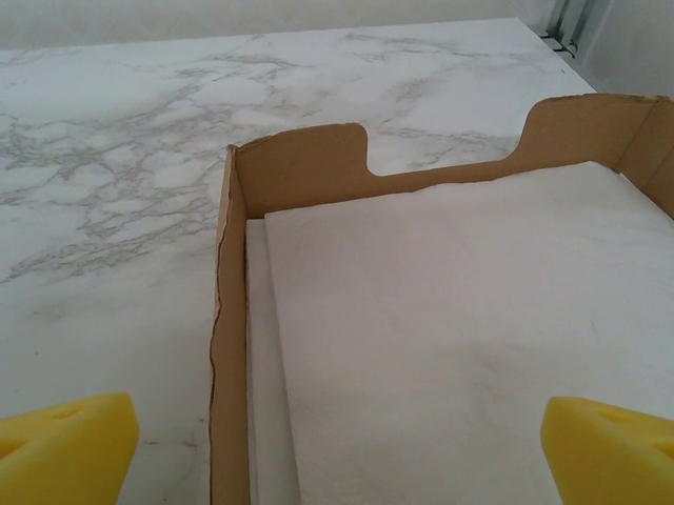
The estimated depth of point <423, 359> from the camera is 15.3 cm.
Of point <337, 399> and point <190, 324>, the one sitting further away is point <190, 324>.
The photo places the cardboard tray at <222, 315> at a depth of 12.6 cm.
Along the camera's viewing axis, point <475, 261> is 18.1 cm out.
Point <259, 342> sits 15.8 cm from the camera.
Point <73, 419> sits 7.7 cm from the camera.
